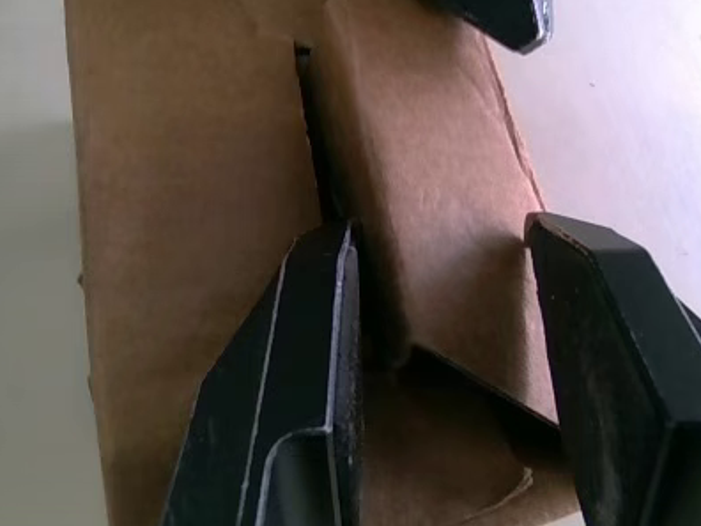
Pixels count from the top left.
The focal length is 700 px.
Looking through the camera, point (119, 348) is about 0.09m away.
The depth of point (533, 397) is 0.09m.
The segment joining point (533, 397) and point (661, 434) has a length of 0.03m.
